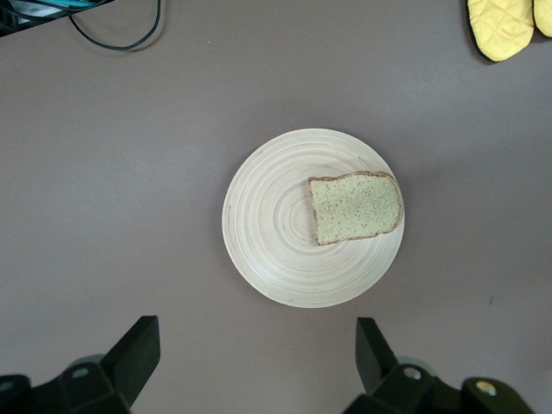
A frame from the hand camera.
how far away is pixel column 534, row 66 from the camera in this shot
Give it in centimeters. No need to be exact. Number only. 56
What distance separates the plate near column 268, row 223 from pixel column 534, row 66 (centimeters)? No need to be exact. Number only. 52
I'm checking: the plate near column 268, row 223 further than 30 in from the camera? No.
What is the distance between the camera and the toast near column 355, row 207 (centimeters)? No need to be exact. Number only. 55
